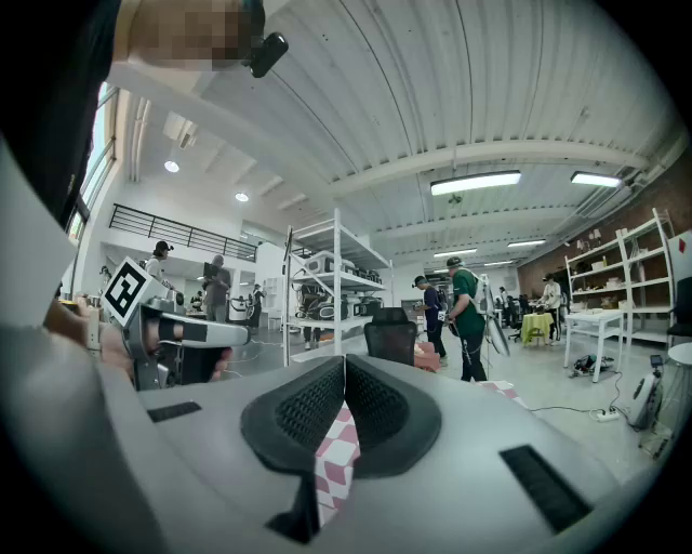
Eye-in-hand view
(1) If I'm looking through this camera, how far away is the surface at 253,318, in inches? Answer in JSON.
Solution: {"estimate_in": 206}
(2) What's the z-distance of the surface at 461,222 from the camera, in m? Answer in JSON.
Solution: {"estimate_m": 3.08}
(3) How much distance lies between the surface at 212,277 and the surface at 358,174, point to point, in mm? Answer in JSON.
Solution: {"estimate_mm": 2836}
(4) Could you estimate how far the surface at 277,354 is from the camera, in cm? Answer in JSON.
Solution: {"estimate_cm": 302}
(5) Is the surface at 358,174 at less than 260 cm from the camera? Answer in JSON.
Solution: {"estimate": true}
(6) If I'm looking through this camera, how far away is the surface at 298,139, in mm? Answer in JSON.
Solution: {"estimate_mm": 1506}
